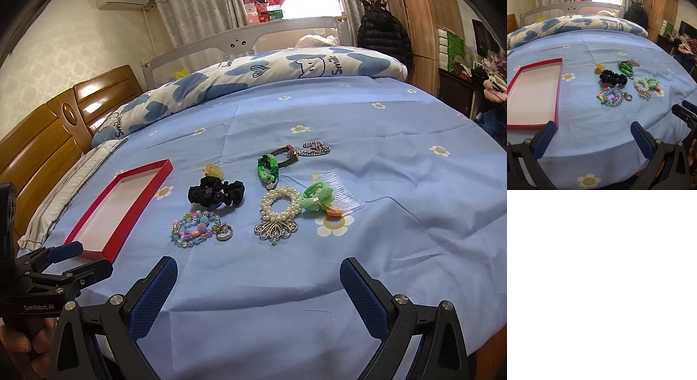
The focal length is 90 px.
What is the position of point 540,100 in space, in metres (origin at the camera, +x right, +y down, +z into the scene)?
(-0.169, 0.015, 0.206)

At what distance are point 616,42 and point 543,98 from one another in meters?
0.610

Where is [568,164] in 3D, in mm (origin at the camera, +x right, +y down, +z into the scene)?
(-58, 128, 119)

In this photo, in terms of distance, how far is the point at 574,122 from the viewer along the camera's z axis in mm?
183

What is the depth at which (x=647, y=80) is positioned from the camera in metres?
0.304

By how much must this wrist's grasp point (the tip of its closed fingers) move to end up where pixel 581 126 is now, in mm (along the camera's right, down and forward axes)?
(-29, 30, 50)

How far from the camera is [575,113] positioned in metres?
0.199

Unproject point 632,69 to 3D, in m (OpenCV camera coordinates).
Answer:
(0.133, -0.107, 0.360)

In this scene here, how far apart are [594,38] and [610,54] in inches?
11.26

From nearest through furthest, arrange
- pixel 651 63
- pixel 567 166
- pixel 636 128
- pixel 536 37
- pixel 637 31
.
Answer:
pixel 636 128 → pixel 567 166 → pixel 651 63 → pixel 536 37 → pixel 637 31

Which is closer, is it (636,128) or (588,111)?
(636,128)

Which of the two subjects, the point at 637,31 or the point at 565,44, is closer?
the point at 565,44

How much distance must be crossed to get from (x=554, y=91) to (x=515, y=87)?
0.184m

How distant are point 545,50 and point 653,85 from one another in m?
0.583

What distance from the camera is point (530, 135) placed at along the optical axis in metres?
0.136

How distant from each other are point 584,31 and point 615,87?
772 millimetres

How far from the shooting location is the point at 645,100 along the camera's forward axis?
10.09 inches

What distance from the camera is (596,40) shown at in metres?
0.559

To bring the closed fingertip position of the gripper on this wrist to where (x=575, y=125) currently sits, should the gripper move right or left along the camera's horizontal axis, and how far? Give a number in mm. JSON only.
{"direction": "left", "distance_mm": 44}

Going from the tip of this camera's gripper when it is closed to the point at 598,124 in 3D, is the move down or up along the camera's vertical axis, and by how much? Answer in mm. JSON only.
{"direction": "down", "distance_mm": 27}

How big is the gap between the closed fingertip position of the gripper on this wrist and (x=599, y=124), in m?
0.064

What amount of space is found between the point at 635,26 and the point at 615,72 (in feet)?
3.537

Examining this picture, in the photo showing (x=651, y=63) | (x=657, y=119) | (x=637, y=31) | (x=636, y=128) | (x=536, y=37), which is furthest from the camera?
(x=637, y=31)

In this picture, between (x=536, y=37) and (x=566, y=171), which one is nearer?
(x=566, y=171)

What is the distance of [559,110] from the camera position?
0.645ft

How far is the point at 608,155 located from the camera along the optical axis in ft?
0.464

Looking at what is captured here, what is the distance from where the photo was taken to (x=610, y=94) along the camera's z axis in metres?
0.249
